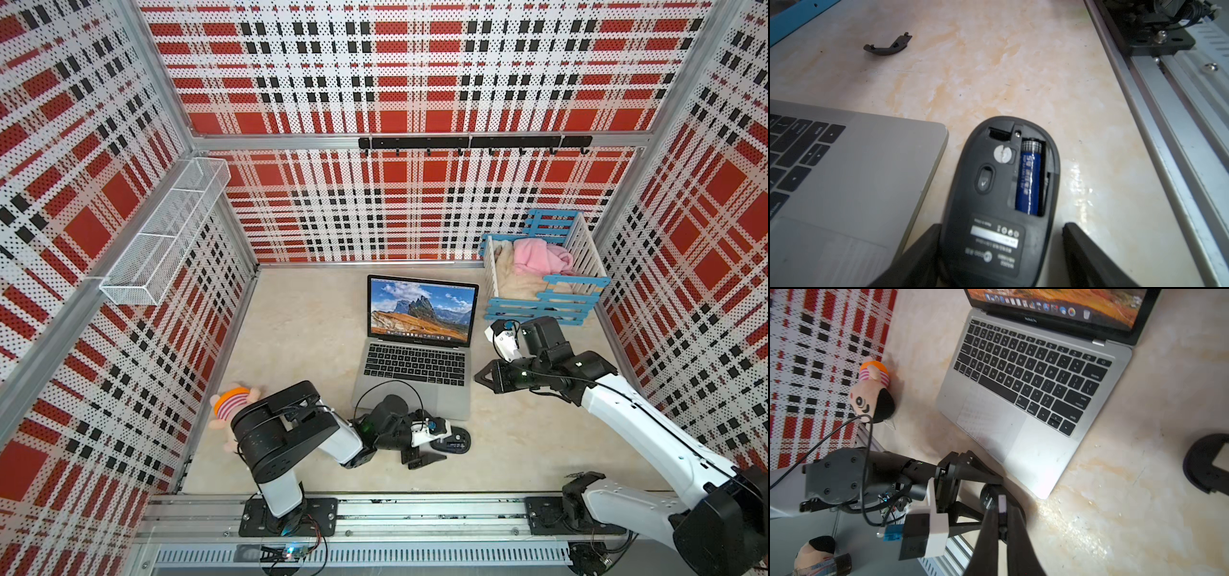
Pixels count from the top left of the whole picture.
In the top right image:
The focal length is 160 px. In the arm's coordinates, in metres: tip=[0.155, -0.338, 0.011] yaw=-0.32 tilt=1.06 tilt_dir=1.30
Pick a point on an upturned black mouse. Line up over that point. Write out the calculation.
Upturned black mouse: pixel (1000, 173)
Going straight down, the gripper lands at: (1001, 232)
Offset right in the picture ≈ 0.001 m
Offset up in the picture ≈ 0.027 m
Picture right, in the arm's axes = (cos(yaw), sin(yaw)) = (cos(-0.32), sin(-0.32)) = (0.949, -0.315)
Picture up, in the arm's axes = (-sin(yaw), cos(yaw)) = (0.315, 0.949)
Move = offset right * picture right + offset up * picture up = 0.001 * (0.949, -0.315) + 0.027 * (0.315, 0.949) = (0.009, 0.025) m
Target = tip + move = (0.155, -0.338) + (0.009, 0.025) = (0.164, -0.313) m
Distance to move = sqrt(0.009^2 + 0.025^2) = 0.027 m
Lined up to begin with (within 0.02 m)? 0.027 >= 0.02, so no
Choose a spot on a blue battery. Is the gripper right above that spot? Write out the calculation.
Blue battery: pixel (1028, 183)
Going straight down, the gripper lands at: (1001, 232)
Offset right in the picture ≈ 0.016 m
Offset up in the picture ≈ 0.021 m
Picture right, in the arm's axes = (cos(yaw), sin(yaw)) = (cos(-0.32), sin(-0.32)) = (0.949, -0.315)
Picture up, in the arm's axes = (-sin(yaw), cos(yaw)) = (0.315, 0.949)
Move = offset right * picture right + offset up * picture up = 0.016 * (0.949, -0.315) + 0.021 * (0.315, 0.949) = (0.022, 0.015) m
Target = tip + move = (0.155, -0.338) + (0.022, 0.015) = (0.177, -0.323) m
Distance to move = sqrt(0.022^2 + 0.015^2) = 0.027 m
Lined up (within 0.02 m)? 0.027 >= 0.02, so no
